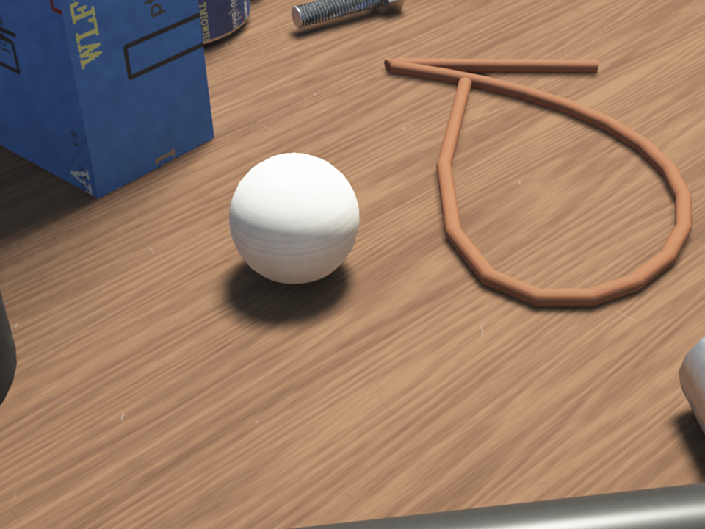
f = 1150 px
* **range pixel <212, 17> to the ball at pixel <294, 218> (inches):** 7.4
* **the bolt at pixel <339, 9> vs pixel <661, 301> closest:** pixel <661, 301>
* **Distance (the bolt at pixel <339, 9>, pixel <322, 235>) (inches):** 7.9
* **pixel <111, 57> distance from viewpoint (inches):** 15.0
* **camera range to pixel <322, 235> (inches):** 13.2
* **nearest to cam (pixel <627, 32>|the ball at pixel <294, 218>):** ball at pixel <294, 218>
